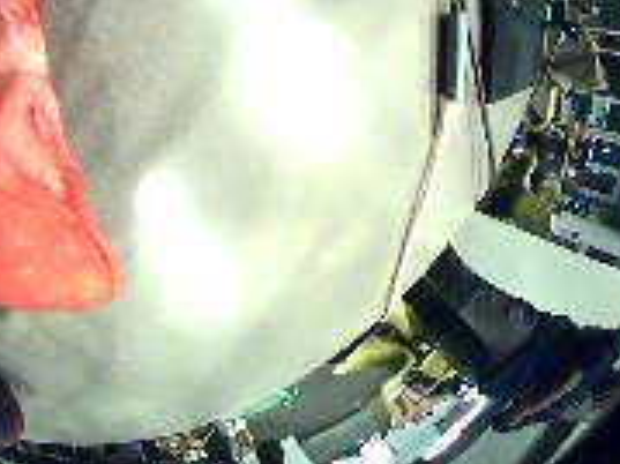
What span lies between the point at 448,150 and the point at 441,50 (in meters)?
0.090

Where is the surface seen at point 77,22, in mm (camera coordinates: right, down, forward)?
(-75, -57, 42)

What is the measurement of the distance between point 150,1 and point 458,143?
262mm

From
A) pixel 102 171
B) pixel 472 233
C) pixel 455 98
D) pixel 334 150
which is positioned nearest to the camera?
pixel 102 171

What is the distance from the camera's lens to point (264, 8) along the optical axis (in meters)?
0.073

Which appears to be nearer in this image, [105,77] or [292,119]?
[105,77]

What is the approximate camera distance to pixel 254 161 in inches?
4.34

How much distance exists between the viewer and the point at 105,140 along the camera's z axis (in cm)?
7.1

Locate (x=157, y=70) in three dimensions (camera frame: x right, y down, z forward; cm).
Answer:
(-5.3, -5.1, 6.7)

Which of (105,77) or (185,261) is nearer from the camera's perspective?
(105,77)

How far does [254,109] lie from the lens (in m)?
0.096

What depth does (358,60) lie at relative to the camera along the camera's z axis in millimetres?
113

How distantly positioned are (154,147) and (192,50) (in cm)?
4.0

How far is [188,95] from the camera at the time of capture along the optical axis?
7.8 cm

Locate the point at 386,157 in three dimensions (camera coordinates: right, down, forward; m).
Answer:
(0.049, -0.043, 0.163)

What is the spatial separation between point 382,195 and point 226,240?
0.351ft

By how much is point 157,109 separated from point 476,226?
2.382 m

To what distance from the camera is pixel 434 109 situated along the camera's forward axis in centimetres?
17.4

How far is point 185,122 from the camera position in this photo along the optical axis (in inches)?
3.30

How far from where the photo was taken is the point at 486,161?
30.1cm

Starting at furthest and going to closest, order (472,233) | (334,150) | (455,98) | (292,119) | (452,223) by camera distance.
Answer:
(472,233) → (452,223) → (455,98) → (334,150) → (292,119)

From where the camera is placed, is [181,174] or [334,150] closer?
[181,174]

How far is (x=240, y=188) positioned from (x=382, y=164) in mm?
94
